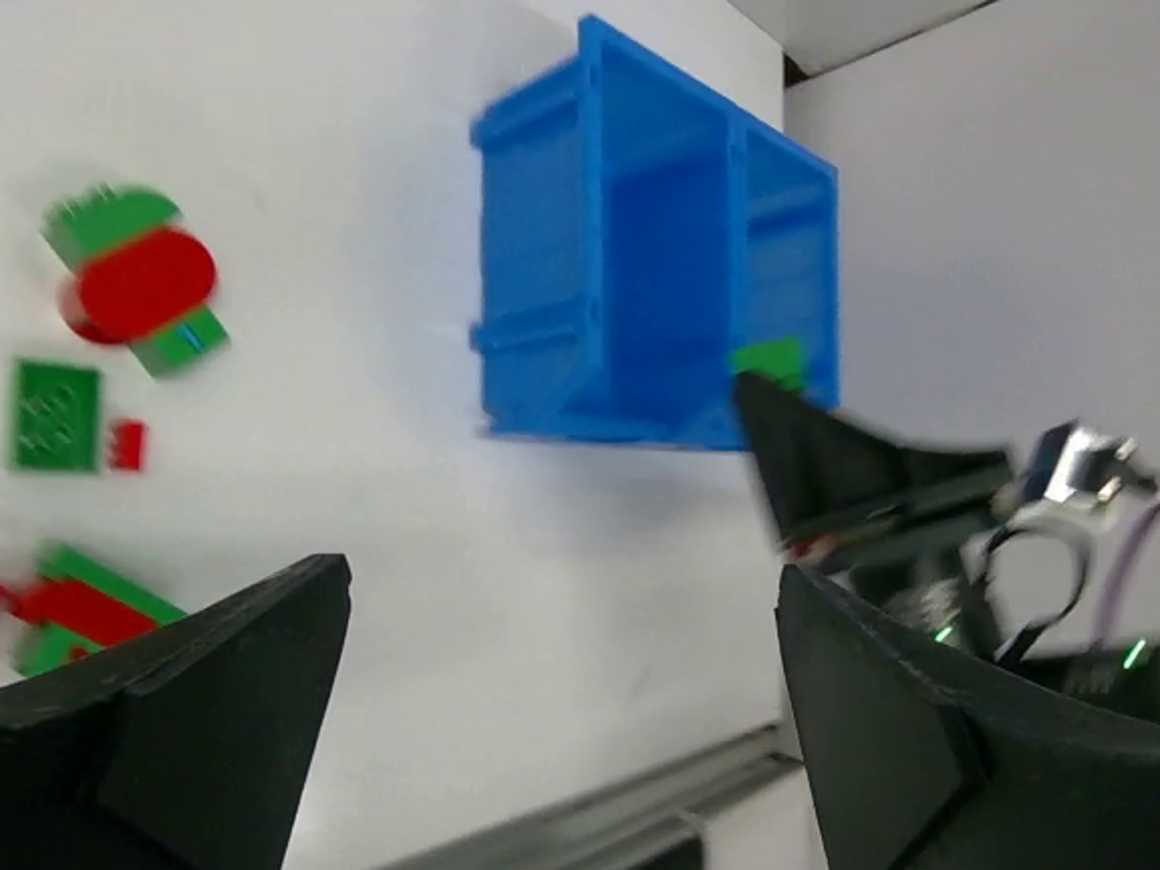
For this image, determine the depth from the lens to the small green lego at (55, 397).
0.34 m
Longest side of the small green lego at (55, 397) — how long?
0.04 m
